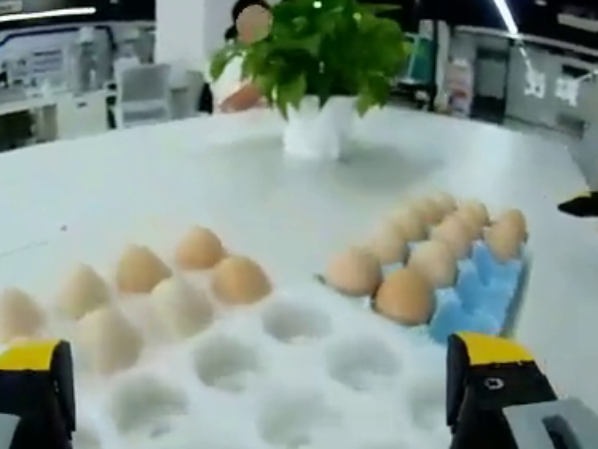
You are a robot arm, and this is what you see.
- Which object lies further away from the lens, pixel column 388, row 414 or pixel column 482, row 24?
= pixel column 482, row 24
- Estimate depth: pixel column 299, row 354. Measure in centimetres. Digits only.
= 18.6
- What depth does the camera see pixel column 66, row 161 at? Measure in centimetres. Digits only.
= 57.5
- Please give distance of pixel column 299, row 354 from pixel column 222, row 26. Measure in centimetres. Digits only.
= 336.4
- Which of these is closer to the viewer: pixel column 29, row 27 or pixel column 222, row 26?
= pixel column 222, row 26
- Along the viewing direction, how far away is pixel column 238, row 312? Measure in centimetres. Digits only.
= 21.2
